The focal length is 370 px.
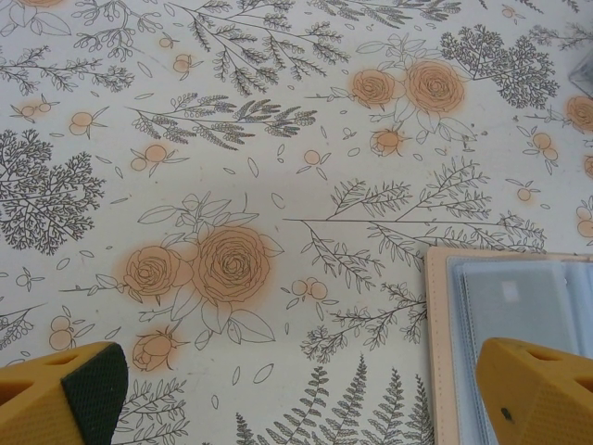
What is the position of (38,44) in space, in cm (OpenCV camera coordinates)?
(-15.5, -10.8, 22.0)

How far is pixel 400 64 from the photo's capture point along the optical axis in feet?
0.79

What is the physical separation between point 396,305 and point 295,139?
0.11 m

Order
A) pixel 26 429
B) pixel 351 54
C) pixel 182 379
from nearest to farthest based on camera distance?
pixel 26 429
pixel 182 379
pixel 351 54

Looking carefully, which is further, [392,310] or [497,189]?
[497,189]

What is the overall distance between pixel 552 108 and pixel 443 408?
0.675 ft

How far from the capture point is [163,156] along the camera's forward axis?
208mm

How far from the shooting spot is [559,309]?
197mm

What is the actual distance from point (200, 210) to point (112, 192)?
50 mm

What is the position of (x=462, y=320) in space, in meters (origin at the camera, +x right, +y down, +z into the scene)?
(0.090, 0.052, 0.192)

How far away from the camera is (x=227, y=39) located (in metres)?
0.23

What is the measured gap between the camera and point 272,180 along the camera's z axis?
0.690ft

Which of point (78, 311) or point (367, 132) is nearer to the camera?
point (78, 311)

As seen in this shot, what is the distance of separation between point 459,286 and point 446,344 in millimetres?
31

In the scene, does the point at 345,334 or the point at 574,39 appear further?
the point at 574,39

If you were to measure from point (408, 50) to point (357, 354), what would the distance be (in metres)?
0.20

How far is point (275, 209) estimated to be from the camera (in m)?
0.21

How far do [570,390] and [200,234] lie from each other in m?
0.17

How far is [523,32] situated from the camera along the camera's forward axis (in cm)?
25.8

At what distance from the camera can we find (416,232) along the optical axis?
0.21m

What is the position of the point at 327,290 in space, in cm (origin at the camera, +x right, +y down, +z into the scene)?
(1.9, 3.7, 19.6)

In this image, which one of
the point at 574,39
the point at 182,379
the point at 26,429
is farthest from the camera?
the point at 574,39

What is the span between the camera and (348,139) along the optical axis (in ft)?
0.73

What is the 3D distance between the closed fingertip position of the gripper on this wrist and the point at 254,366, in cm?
9.9

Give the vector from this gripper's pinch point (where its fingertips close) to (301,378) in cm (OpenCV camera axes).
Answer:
(0.3, 4.4, 9.0)

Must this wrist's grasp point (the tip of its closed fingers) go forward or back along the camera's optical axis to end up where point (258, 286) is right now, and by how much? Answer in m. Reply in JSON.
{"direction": "forward", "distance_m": 0.100}

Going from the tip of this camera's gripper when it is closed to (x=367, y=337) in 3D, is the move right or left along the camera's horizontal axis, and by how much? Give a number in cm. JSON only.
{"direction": "right", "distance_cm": 3.7}
